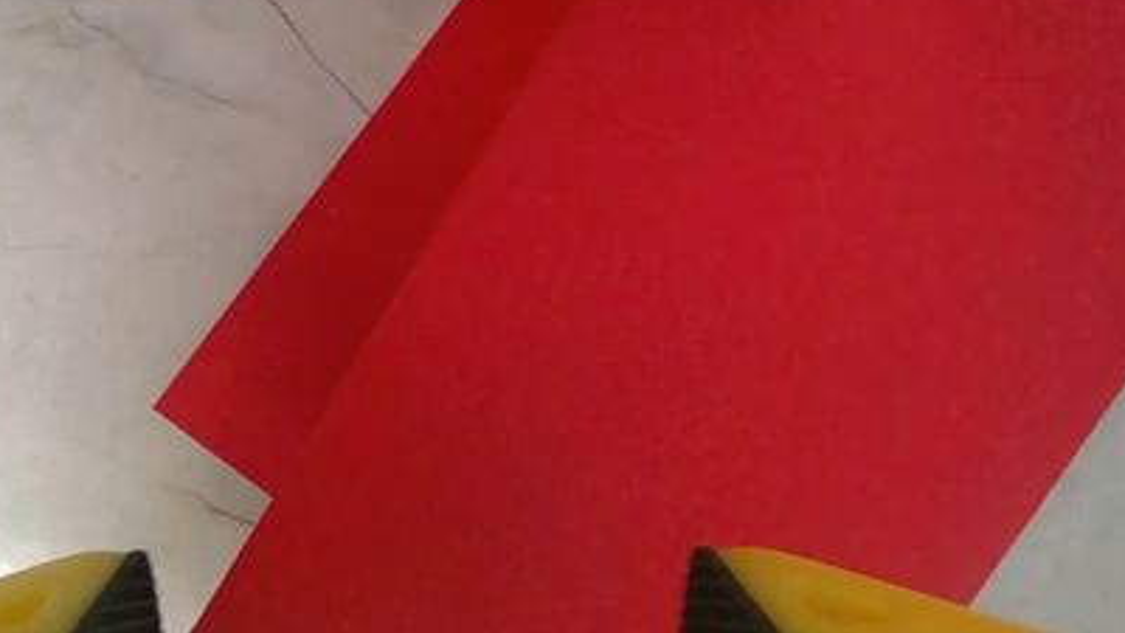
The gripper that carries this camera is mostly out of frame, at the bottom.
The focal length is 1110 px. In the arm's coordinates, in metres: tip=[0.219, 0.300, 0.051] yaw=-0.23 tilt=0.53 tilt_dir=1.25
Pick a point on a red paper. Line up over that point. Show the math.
Red paper: pixel (251, 398)
Where the gripper would land: (405, 516)
Error right in the image ≈ -0.018 m
Error up in the image ≈ 0.013 m
Image right, in the arm's axes = (cos(yaw), sin(yaw)) = (cos(-0.23), sin(-0.23)) = (0.974, -0.228)
Image up, in the arm's axes = (-sin(yaw), cos(yaw)) = (0.228, 0.974)
Move = error right · image right + error up · image up = -0.018 · (0.974, -0.228) + 0.013 · (0.228, 0.974) = (-0.015, 0.017) m
Goal = tip + move = (0.219, 0.300) + (-0.015, 0.017) = (0.204, 0.317) m
Length of the move = √((-0.015)² + 0.017²) = 0.023 m
Lined up before the move (within 0.02 m)? 0.023 ≥ 0.02, so no
